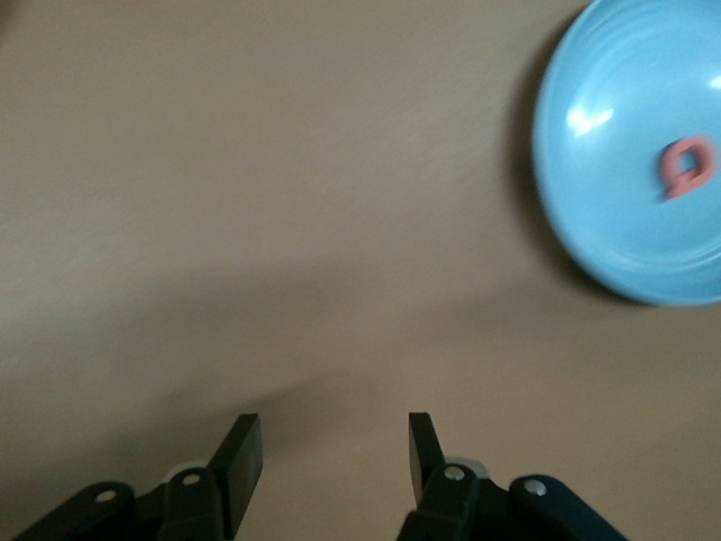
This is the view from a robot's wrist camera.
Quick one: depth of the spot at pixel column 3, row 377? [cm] Approximately 26.4 centimeters
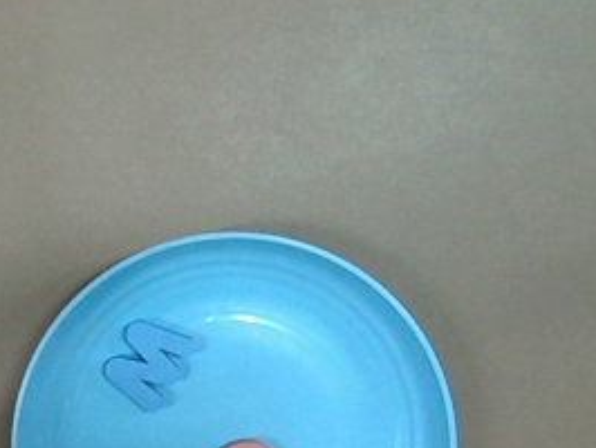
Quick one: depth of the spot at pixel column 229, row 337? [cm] Approximately 39.7 centimeters
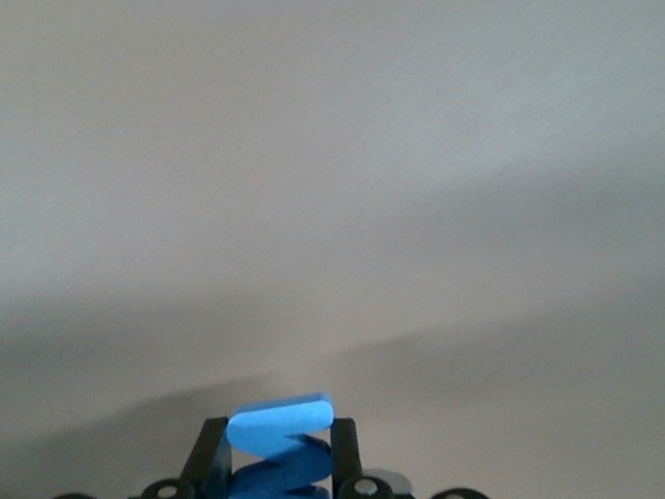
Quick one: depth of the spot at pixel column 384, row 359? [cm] Approximately 24.5 centimeters
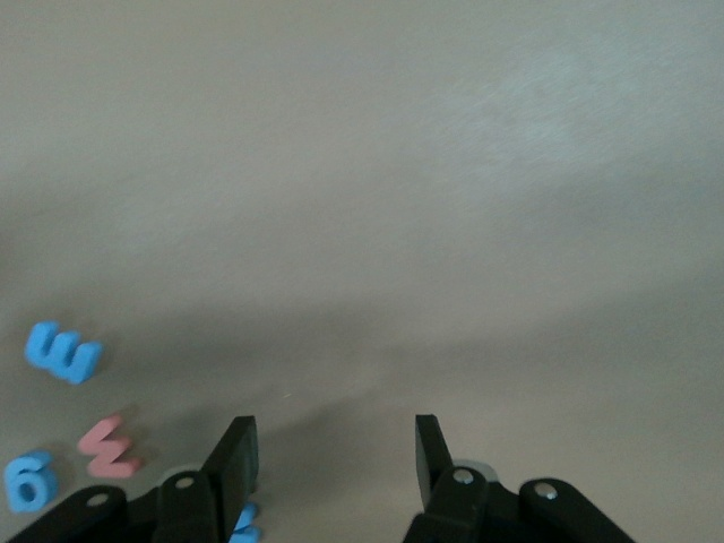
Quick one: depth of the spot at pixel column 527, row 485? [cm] Approximately 10.7 centimeters
